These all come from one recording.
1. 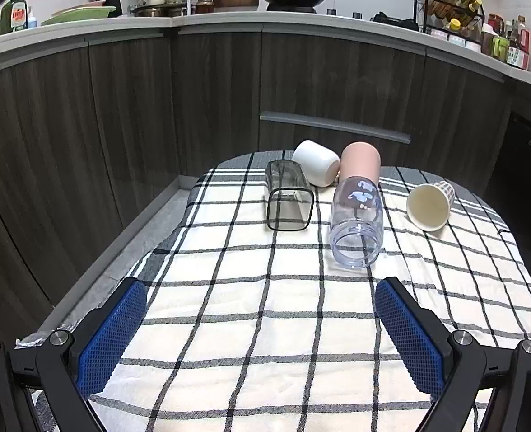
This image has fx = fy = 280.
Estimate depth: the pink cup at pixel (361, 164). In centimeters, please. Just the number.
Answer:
40.5
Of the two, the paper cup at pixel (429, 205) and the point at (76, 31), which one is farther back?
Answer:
point at (76, 31)
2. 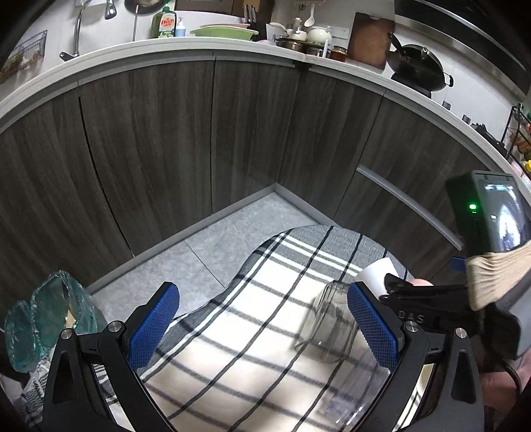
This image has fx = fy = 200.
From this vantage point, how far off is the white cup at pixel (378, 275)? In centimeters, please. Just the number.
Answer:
25.0
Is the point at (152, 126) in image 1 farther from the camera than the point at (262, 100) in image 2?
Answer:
yes
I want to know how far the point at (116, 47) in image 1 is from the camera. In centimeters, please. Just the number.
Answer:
63.7
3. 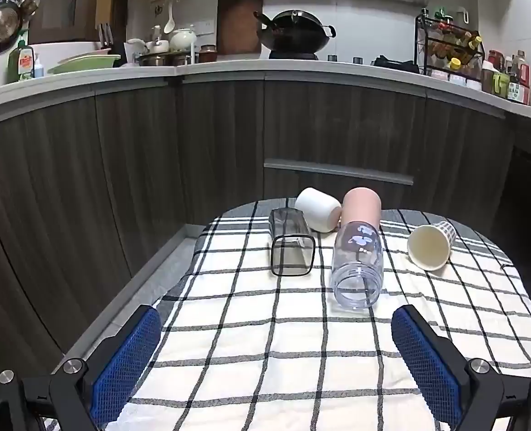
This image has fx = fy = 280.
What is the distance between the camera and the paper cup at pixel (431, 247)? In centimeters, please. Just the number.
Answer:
36.8
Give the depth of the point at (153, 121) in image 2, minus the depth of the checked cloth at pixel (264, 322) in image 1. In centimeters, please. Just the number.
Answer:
19.6
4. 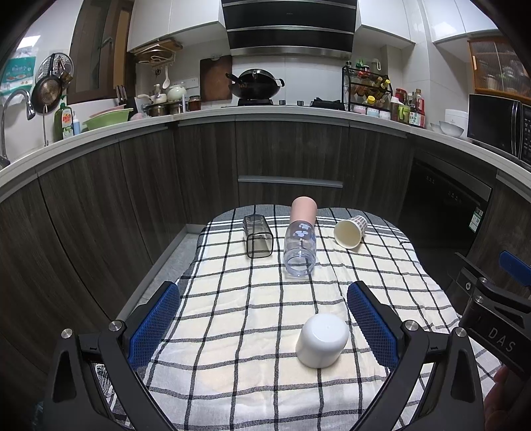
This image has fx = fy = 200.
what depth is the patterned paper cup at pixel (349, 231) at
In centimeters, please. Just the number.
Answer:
45.2
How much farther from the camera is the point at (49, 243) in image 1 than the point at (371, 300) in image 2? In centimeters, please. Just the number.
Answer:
49.0
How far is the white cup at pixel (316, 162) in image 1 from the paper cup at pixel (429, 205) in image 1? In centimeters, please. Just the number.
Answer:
19.2
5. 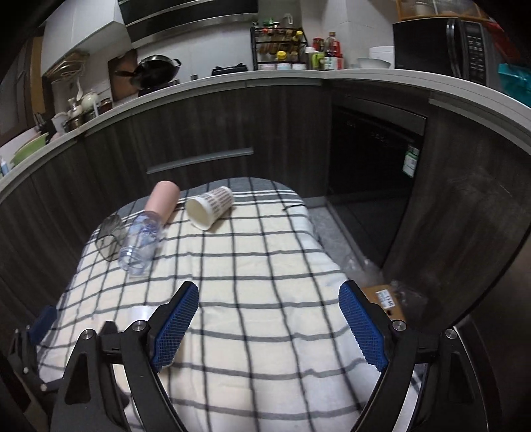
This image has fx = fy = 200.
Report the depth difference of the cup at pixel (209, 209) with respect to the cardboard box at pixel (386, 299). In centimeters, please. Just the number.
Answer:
-10.4
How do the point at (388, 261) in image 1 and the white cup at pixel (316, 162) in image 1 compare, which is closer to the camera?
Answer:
point at (388, 261) in image 1
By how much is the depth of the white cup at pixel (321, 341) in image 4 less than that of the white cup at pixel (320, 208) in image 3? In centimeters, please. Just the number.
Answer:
24.4
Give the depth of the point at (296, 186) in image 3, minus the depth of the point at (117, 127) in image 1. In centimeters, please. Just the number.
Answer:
31.0
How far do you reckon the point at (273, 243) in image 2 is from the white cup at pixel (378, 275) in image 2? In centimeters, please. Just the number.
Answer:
17.9
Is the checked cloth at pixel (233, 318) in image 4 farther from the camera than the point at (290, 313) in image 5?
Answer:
yes
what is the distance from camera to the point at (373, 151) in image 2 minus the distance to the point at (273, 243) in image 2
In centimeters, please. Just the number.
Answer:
33.5
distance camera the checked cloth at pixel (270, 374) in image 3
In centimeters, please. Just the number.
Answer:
23.5
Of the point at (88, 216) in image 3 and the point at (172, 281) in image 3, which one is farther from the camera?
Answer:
point at (172, 281) in image 3
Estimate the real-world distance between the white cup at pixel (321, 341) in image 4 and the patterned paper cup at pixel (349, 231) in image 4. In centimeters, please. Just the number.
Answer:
30.5
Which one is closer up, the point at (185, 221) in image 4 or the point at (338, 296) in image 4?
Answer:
point at (338, 296) in image 4
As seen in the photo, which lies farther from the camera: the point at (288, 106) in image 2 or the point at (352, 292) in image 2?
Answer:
point at (288, 106) in image 2
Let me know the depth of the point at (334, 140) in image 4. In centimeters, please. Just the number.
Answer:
92.4
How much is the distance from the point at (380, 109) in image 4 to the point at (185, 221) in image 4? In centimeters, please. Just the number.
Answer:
152.5
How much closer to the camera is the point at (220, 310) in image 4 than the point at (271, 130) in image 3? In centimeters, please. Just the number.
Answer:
69.0
